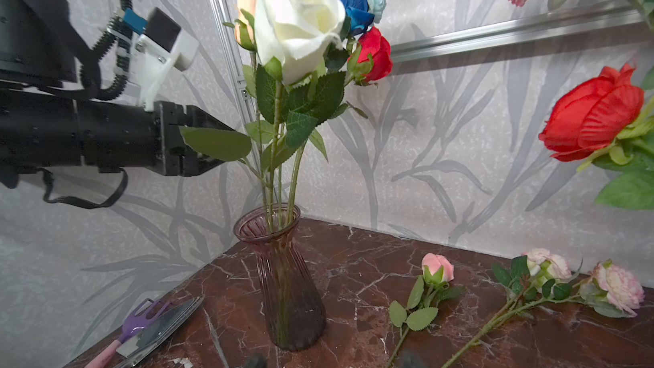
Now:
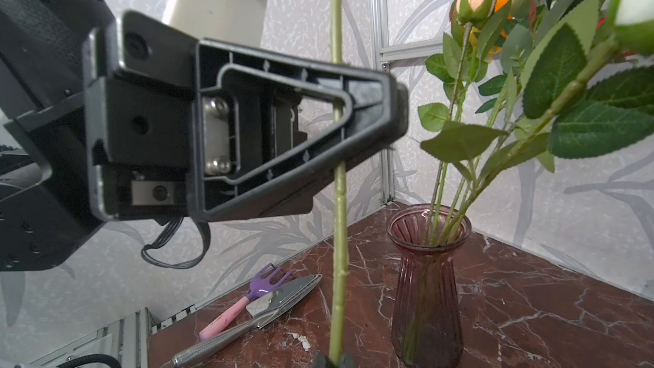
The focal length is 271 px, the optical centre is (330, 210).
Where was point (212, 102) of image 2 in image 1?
moved
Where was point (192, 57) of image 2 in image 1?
moved
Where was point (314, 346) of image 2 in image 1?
[196, 363]
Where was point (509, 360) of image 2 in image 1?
[362, 317]
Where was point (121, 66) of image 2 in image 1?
moved
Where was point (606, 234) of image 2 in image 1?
[421, 206]
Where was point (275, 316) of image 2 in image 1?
[153, 348]
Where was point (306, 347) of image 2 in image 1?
[189, 367]
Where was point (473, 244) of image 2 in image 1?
[341, 235]
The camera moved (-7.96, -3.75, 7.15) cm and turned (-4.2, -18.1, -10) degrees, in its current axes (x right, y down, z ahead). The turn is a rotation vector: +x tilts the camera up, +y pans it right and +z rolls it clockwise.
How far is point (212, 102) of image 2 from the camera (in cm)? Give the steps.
Match in image 1: it moved, so can't triangulate
Depth: about 10.1 cm
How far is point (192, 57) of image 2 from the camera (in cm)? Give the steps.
Match in image 1: it moved, so can't triangulate
Depth: about 10.3 cm
